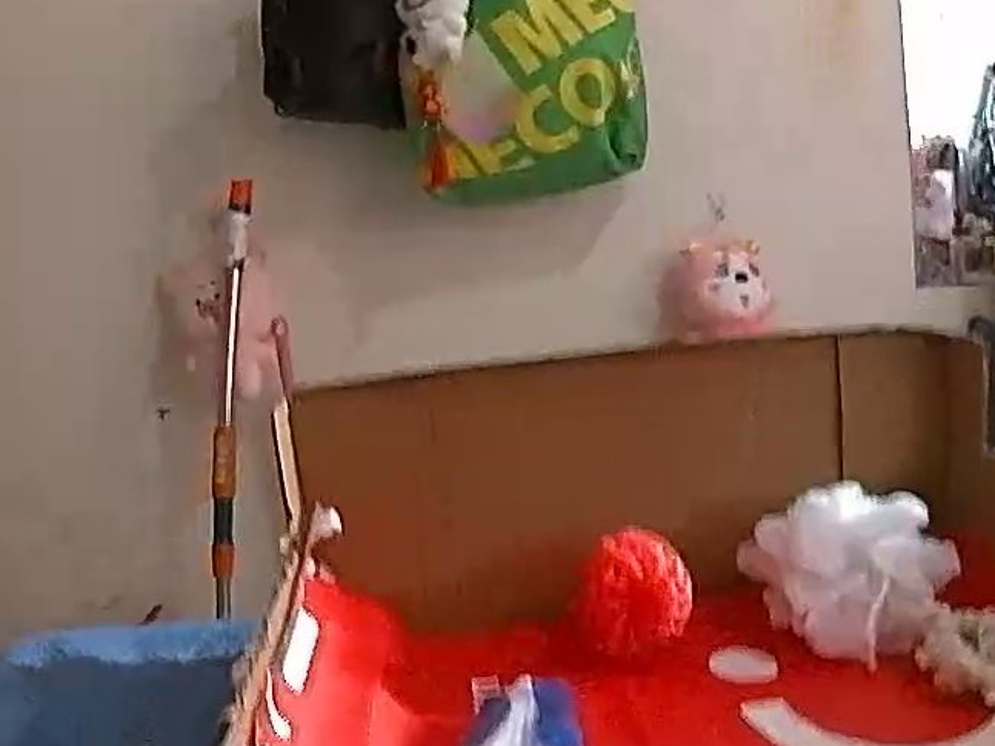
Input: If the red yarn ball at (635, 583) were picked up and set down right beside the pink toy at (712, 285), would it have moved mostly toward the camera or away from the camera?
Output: away from the camera
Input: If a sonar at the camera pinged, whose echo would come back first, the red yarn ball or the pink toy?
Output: the red yarn ball
